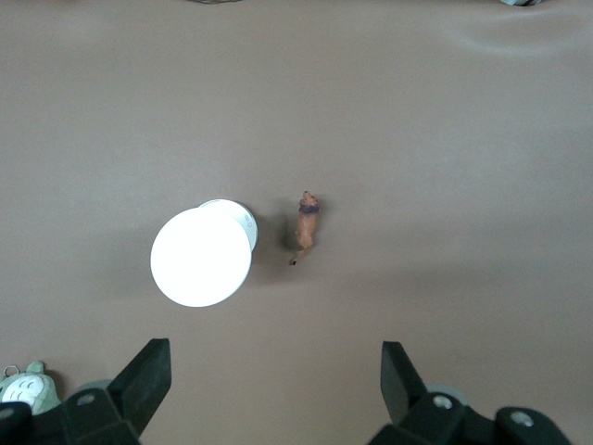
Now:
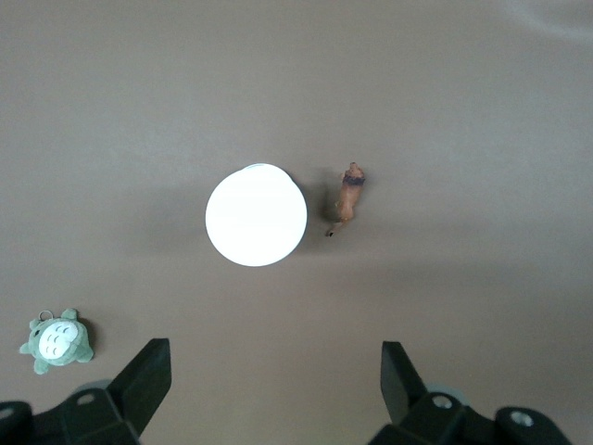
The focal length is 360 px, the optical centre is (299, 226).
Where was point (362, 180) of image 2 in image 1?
[317, 207]
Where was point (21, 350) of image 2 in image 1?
out of view
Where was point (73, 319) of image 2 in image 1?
[39, 372]
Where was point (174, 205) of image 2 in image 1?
[136, 247]
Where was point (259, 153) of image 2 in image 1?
[216, 189]
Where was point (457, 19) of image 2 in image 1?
[396, 46]
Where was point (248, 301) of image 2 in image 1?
[218, 337]
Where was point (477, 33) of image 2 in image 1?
[417, 57]
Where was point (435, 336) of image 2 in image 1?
[411, 357]
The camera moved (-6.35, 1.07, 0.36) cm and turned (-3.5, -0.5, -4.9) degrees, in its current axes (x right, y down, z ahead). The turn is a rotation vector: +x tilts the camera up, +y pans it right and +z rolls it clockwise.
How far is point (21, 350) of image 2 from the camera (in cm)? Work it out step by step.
Match in image 1: out of view, so can't triangulate
Depth by eye ≈ 64.5 cm
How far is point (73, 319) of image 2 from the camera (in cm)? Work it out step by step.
Match in image 1: (39, 372)
Lens distortion: small
With the camera's turn undone = (39, 372) rotated by (3.5, 0.5, 4.9) degrees = (39, 324)
Parallax in x = 39 - 73 = -34 px
Pixels from centre = 39 - 299 = -260 px
Depth = (focal length · move right - pixels from centre · move ahead) / parallax = (360 · (-6.35) - (-260) · 0.36) / (-34) = (-2286 - (-93.6)) / (-34) = -2192.4 / (-34) = 64.5 cm
